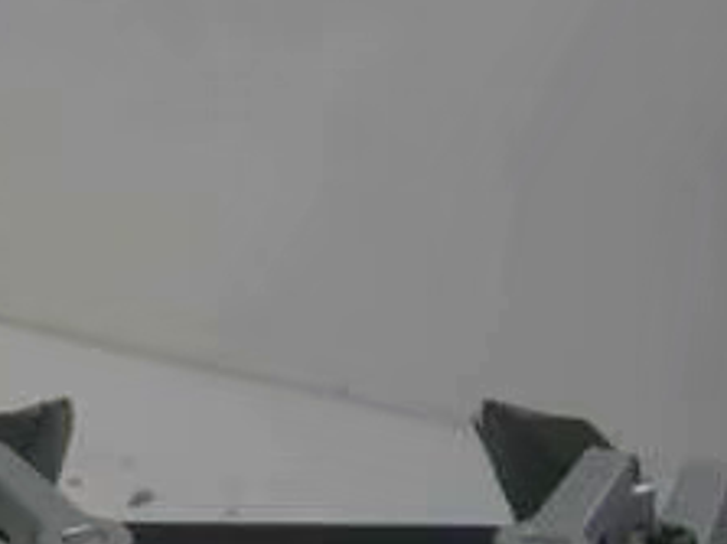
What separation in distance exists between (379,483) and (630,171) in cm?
19.7

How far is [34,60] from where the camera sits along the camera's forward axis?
553 millimetres

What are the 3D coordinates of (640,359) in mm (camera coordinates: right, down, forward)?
(139, 43, 573)

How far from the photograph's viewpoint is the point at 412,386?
1.921 feet

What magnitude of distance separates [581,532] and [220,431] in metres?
0.37

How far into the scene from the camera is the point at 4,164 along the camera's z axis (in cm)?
57.1

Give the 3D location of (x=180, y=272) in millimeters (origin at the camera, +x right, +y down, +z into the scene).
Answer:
(-101, 0, 579)

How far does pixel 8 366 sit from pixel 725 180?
37.1cm

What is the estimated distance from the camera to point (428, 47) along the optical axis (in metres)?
0.54

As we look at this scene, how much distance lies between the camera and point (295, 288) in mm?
576

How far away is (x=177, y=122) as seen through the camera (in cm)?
55.6

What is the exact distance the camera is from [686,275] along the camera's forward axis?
1.834ft

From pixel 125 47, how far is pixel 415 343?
0.22m

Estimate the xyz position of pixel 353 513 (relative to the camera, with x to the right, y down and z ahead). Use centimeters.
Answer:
(-0.6, 10.3, 47.5)

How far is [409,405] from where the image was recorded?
1.933 feet

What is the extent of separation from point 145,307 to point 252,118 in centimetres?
12.3

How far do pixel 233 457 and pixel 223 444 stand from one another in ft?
0.04

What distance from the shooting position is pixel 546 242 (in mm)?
559
